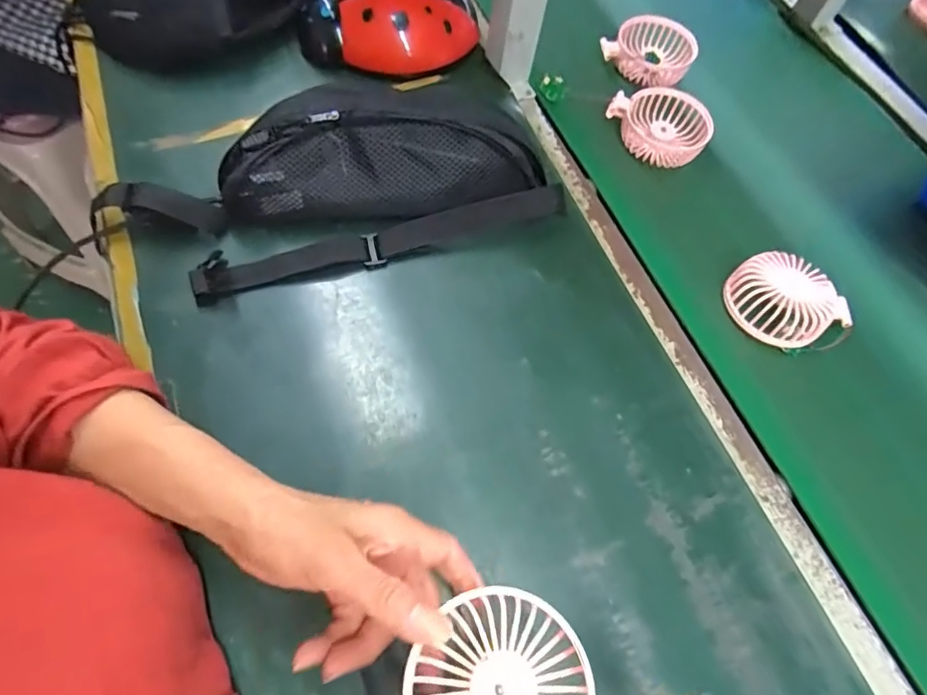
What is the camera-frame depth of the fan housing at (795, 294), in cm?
46.1
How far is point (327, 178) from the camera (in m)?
0.419
